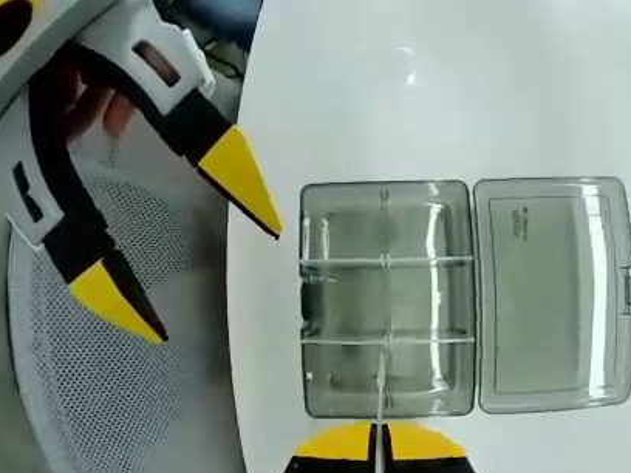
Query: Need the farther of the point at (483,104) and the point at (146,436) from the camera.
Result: the point at (483,104)
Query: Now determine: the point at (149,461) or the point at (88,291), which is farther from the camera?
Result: the point at (149,461)
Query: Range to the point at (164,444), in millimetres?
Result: 223mm
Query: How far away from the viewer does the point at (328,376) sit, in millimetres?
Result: 243mm
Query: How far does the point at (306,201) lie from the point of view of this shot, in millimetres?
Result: 229mm
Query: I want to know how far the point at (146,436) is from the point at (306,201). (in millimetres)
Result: 239mm
